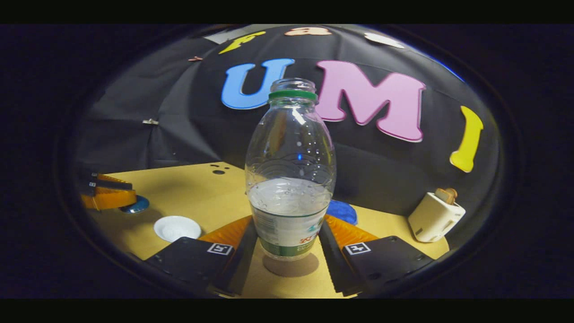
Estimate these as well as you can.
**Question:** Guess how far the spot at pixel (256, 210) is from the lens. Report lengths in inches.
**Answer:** Around 4in.

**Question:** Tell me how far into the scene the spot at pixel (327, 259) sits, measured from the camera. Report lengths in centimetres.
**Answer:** 8cm.

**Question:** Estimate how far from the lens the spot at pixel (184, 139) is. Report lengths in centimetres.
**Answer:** Depth: 53cm.

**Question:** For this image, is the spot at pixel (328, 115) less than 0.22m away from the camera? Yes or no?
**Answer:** no

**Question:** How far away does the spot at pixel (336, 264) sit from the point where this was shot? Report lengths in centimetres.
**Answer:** Somewhere near 6cm.

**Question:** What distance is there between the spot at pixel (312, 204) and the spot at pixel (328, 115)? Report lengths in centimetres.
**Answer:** I'd say 39cm.

